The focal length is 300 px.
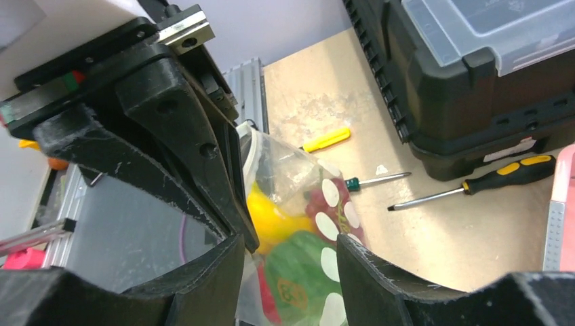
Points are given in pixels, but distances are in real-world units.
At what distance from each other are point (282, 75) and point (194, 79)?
526mm

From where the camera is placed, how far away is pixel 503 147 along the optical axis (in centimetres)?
30.0

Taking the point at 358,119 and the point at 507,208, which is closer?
the point at 507,208

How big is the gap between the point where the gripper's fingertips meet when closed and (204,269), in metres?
0.062

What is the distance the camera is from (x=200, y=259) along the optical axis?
9.9 centimetres

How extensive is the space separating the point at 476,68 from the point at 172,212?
0.544m

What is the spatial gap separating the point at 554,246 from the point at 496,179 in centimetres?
11.6

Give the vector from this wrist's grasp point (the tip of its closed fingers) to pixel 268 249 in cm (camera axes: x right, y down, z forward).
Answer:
(-1.5, 2.3, 6.3)

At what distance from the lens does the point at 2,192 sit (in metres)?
2.010

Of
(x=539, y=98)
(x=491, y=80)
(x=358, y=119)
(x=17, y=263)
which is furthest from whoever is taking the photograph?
(x=17, y=263)

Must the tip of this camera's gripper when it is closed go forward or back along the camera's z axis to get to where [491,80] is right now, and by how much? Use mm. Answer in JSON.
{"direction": "forward", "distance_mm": 89}

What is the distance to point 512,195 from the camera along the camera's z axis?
14.18 inches

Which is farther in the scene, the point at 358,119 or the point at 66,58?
the point at 358,119

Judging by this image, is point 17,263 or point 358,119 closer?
point 358,119

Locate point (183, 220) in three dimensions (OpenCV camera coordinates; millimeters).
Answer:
(-207, 102, 557)

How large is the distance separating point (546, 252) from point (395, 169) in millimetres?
207

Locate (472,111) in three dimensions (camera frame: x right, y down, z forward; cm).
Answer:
(16.2, -4.9, 26.2)

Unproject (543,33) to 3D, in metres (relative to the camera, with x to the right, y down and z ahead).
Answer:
(0.188, -0.099, 0.218)

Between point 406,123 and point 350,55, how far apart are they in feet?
0.987

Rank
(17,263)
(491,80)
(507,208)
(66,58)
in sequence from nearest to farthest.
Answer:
1. (66,58)
2. (491,80)
3. (507,208)
4. (17,263)

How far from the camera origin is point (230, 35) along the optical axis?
63.5cm

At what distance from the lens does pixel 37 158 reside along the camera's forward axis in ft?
7.759

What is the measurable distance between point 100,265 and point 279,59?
589 millimetres

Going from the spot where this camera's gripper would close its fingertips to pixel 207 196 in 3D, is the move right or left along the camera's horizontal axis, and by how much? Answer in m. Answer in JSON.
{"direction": "left", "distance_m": 0.041}

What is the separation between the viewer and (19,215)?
6.716 feet

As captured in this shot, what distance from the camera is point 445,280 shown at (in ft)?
1.149

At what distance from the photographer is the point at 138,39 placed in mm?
105
